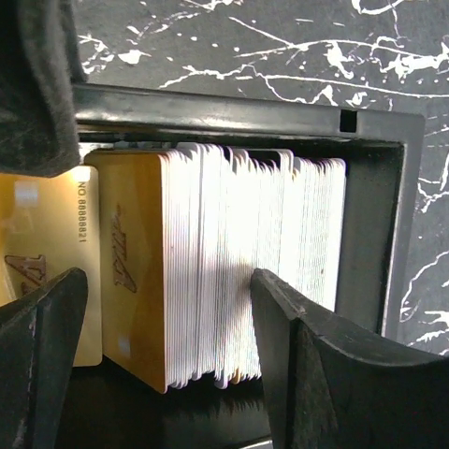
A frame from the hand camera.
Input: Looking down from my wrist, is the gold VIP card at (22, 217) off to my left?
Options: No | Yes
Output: Yes
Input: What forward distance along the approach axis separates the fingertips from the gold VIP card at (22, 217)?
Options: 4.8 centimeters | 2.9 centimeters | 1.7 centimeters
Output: 1.7 centimeters
